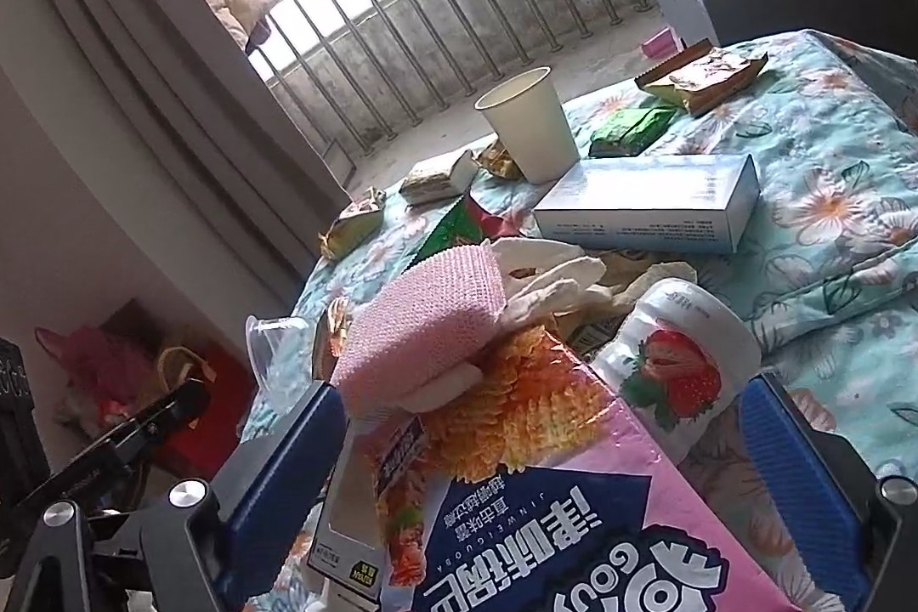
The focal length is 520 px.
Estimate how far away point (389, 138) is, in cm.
249.7
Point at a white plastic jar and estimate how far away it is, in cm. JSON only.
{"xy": [682, 356], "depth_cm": 20.4}
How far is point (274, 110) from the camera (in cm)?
118.9
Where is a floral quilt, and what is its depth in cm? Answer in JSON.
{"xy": [866, 275], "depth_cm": 23.7}
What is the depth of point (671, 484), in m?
0.158
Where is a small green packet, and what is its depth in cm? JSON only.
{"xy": [626, 133], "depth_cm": 42.6}
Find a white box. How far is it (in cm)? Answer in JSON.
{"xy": [644, 202], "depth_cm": 30.2}
